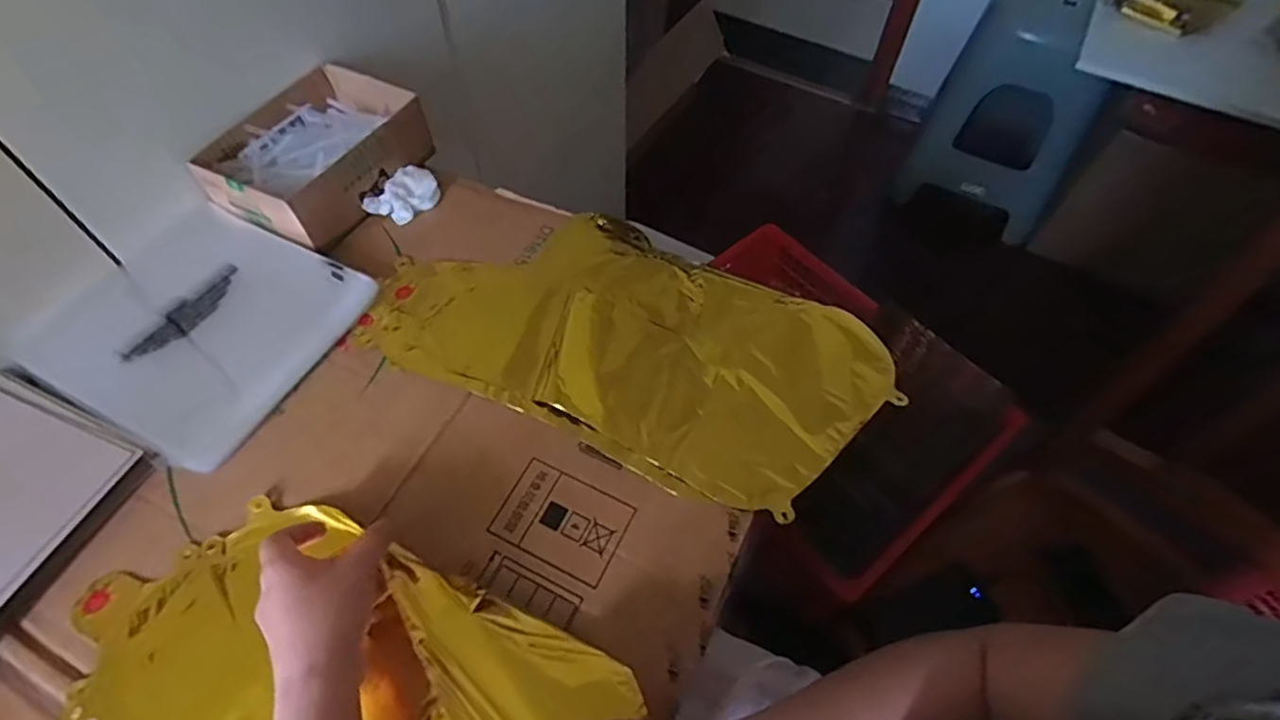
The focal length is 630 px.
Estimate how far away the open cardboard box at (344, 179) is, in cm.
63.1
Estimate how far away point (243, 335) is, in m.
0.53
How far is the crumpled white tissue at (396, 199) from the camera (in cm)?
62.5
